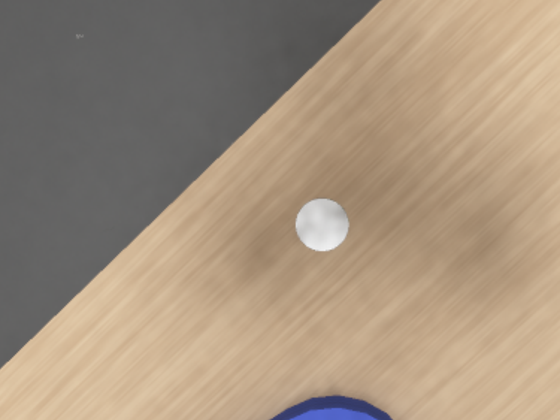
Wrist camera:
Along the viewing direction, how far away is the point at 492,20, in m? Approximately 0.201 m.
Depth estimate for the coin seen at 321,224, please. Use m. Approximately 0.211 m.
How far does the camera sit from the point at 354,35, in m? Approximately 0.207 m.
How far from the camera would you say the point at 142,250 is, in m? Approximately 0.220 m.
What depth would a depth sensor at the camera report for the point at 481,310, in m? Approximately 0.209 m.
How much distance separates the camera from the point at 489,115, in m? Approximately 0.203 m.
